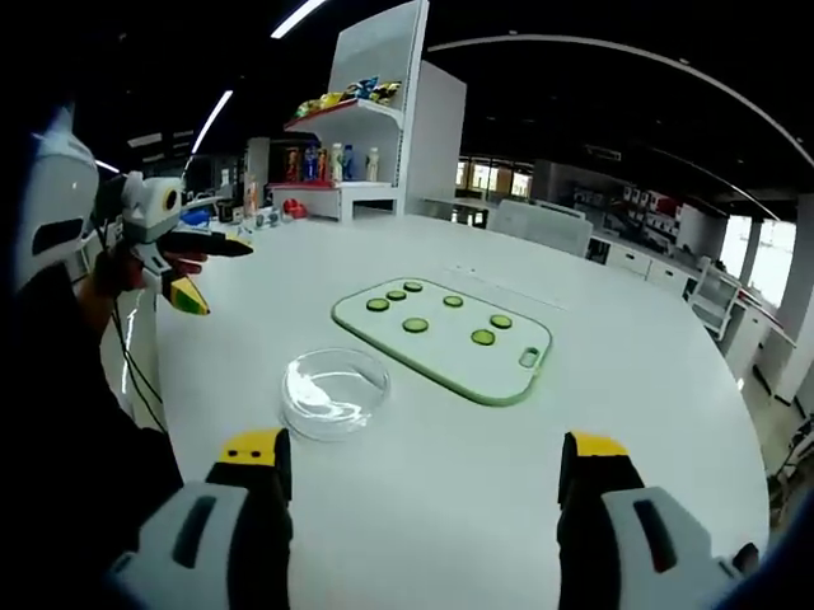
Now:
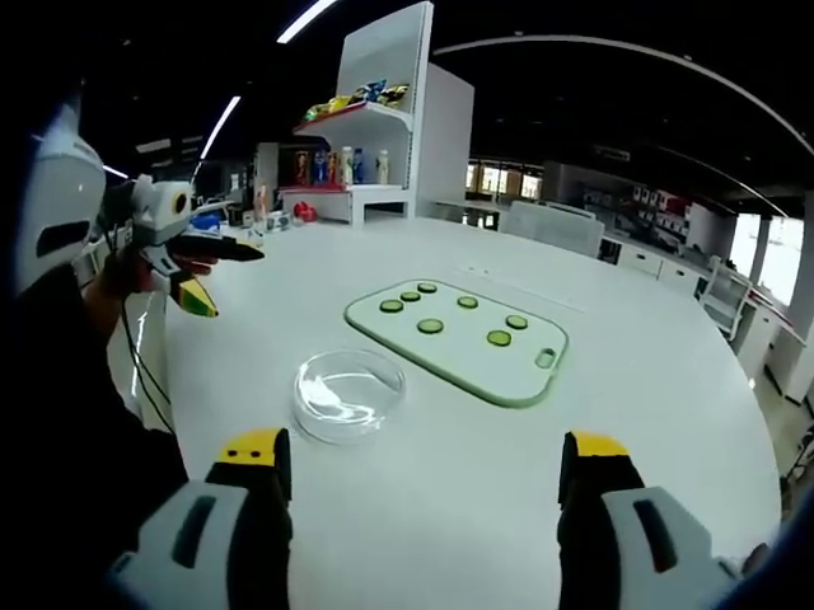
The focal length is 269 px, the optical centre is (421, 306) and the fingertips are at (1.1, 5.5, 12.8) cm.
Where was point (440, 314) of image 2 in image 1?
[425, 313]
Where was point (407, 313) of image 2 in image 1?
[393, 311]
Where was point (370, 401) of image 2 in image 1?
[356, 398]
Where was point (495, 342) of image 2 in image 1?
[479, 341]
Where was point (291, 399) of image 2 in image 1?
[280, 397]
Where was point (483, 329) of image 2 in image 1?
[468, 328]
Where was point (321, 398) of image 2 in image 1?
[310, 397]
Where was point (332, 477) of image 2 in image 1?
[325, 475]
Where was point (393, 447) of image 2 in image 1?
[383, 446]
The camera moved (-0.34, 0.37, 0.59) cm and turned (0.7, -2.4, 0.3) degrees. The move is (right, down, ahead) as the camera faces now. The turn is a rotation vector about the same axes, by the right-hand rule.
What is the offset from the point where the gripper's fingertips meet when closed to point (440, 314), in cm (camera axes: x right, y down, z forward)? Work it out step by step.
Match in image 1: (425, 313)
Lens distortion: small
Corrected for the turn = (425, 313) rotated by (-0.7, 2.4, -0.3) degrees = (436, 316)
Parallax in x = 436 - 440 = -4 px, too small to triangulate
Estimated depth ≈ 38.3 cm
Right of the camera = (x - centre x) × depth / focal length = (440 - 421) × 38.3 / 269 = 2.7 cm
Down from the camera = (y - centre y) × depth / focal length = (314 - 306) × 38.3 / 269 = 1.1 cm
From the fingertips = (right, down, depth) - fingertips = (2.7, 1.1, 38.3) - (1.1, 5.5, 12.8) = (1.6, -4.4, 25.5) cm
Between the fingers? no
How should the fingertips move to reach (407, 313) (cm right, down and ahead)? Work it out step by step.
Match in image 1: (393, 311)
Lens distortion: small
Corrected for the turn = (393, 311) rotated by (-0.7, 2.4, -0.3) degrees = (404, 314)
Parallax in x = 404 - 407 = -3 px, too small to triangulate
Estimated depth ≈ 37.9 cm
Right of the camera = (x - centre x) × depth / focal length = (407 - 421) × 37.9 / 269 = -2.0 cm
Down from the camera = (y - centre y) × depth / focal length = (313 - 306) × 37.9 / 269 = 1.0 cm
From the fingertips = (right, down, depth) - fingertips = (-2.0, 1.0, 37.9) - (1.1, 5.5, 12.8) = (-3.1, -4.5, 25.1) cm
Between the fingers? no
